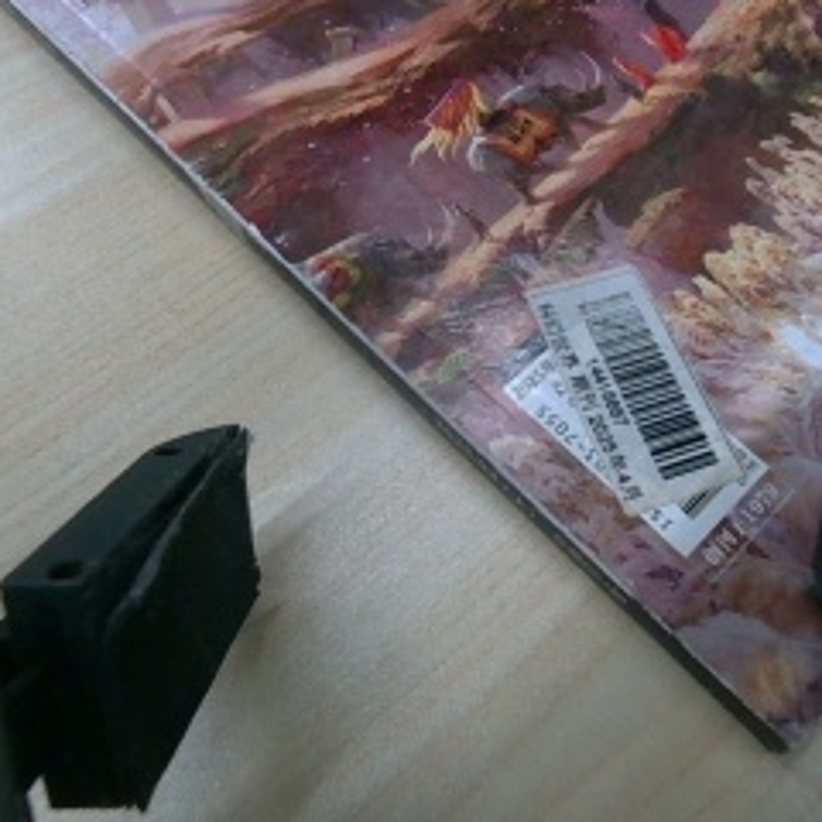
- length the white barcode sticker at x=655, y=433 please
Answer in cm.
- roughly 3.9 cm
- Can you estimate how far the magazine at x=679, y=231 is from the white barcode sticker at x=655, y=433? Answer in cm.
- roughly 3.9 cm
